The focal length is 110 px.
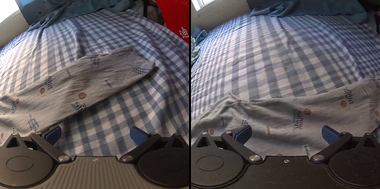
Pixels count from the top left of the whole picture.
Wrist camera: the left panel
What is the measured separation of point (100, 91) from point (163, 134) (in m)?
0.150

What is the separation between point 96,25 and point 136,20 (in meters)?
0.202

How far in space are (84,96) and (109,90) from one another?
0.054 metres

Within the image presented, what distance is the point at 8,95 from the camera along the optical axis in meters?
0.271

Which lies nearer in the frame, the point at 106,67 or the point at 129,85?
the point at 129,85

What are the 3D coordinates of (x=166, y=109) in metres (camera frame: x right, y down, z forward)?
(0.135, 0.026, 0.169)

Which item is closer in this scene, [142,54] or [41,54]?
[142,54]

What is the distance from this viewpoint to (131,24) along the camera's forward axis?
1.273 feet

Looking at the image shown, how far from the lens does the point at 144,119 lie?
0.593 ft

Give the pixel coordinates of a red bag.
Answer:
[184, 21]

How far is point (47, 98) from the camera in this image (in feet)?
0.771

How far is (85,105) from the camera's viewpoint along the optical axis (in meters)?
0.210

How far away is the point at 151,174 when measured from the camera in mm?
36

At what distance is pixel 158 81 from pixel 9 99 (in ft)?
1.370

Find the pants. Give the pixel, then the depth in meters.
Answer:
(80,84), 0.237 meters

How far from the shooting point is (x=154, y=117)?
16.7 centimetres

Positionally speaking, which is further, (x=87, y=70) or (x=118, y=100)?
(x=87, y=70)

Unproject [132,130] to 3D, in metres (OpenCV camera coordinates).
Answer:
(0.046, 0.043, 0.120)

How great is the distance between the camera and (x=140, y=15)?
396 millimetres
